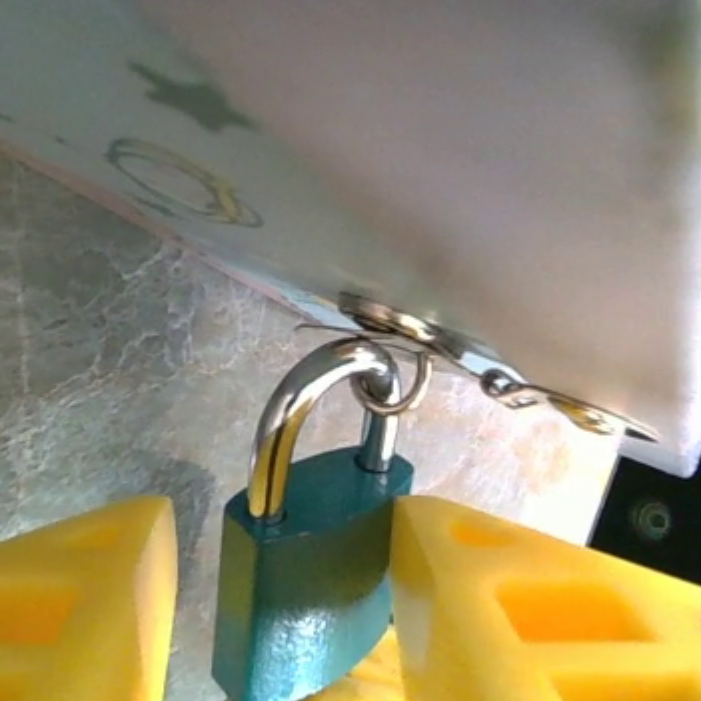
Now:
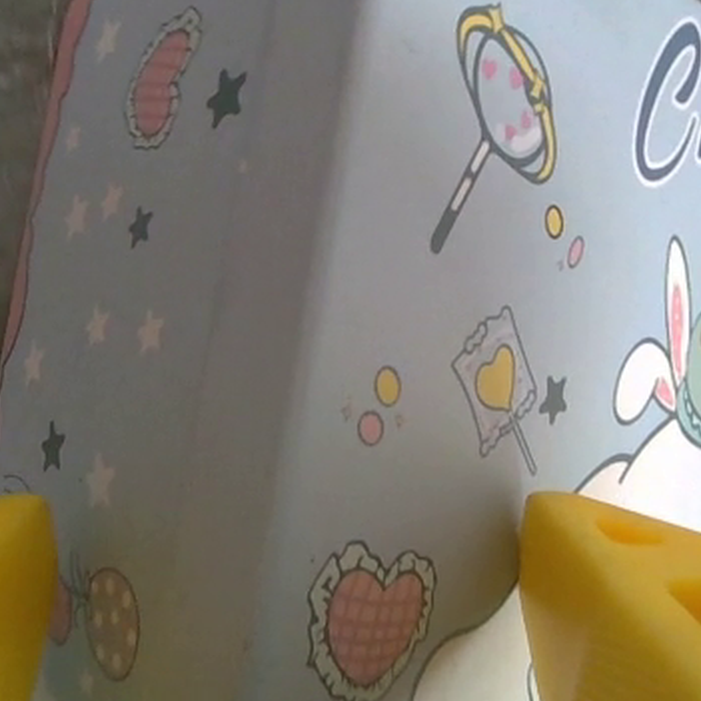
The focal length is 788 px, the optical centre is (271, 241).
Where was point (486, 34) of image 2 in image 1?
out of view
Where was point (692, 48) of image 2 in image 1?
out of view
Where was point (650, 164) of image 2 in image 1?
out of view
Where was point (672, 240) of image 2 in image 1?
out of view
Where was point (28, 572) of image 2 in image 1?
on the gripper
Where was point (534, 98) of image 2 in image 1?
out of view
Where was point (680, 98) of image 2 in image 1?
out of view
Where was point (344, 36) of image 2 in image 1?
out of view
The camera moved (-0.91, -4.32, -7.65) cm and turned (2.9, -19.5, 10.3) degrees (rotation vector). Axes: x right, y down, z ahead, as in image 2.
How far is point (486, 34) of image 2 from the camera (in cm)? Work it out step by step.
Match in image 1: out of view, so can't triangulate
Depth by eye ≈ 7.9 cm
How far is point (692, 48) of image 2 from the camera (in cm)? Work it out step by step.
Match in image 1: out of view, so can't triangulate
Depth by eye ≈ 10.7 cm
